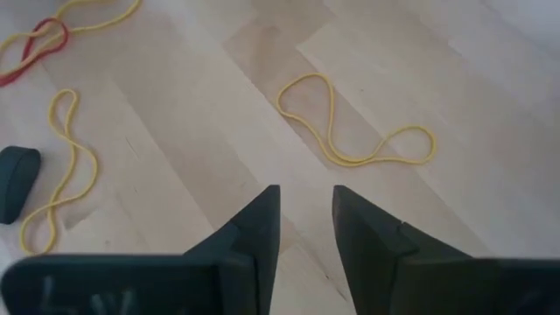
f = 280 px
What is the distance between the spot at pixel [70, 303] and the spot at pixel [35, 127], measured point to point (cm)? Somewhere around 28.7 centimetres.
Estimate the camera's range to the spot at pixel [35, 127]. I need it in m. 0.247 metres from the camera.
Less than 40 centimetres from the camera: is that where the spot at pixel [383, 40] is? yep
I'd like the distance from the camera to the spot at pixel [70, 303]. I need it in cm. Close to 3.4 centimetres.
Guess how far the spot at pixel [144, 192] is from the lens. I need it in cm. Looks like 22.1 centimetres.
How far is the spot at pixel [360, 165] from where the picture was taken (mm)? Roughly 209 millimetres from the viewpoint.
